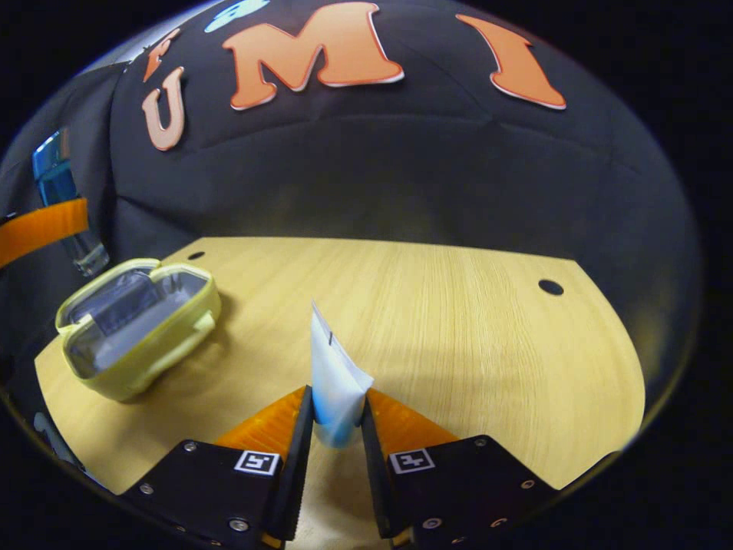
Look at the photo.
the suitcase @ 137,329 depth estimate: 10.9 inches
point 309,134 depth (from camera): 15.9 inches
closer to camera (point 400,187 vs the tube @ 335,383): The tube @ 335,383
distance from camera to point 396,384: 9.7 inches
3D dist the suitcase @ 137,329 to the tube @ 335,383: 16.2 inches
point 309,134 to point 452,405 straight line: 21.3 inches
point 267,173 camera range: 19.1 inches
